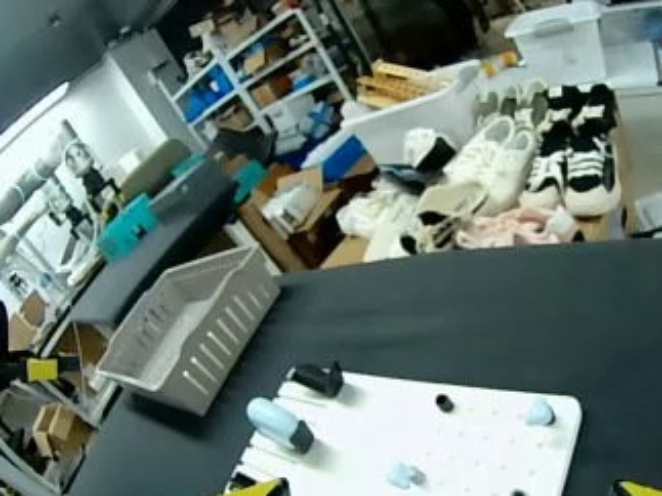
> How far does the camera sit from the spot at pixel (183, 267)?
A) 0.8 meters B) 5.2 meters C) 2.8 meters D) 1.5 meters
A
> Roughly how far is the spot at pixel (183, 267) from the spot at pixel (619, 355) in the actual scene?
A) 0.7 meters B) 0.5 meters
A
> How far off is the spot at pixel (656, 21) from the spot at pixel (374, 451)?
A) 5.6 meters B) 3.0 meters C) 18.7 meters D) 10.2 meters
B
> What's the depth to the spot at pixel (656, 21)?
A) 4.8 meters B) 3.0 meters C) 7.5 meters D) 1.9 meters
D
> What's the length of the vector from the spot at pixel (406, 60) to the spot at pixel (234, 193)?
A) 4.2 meters B) 2.8 meters
B
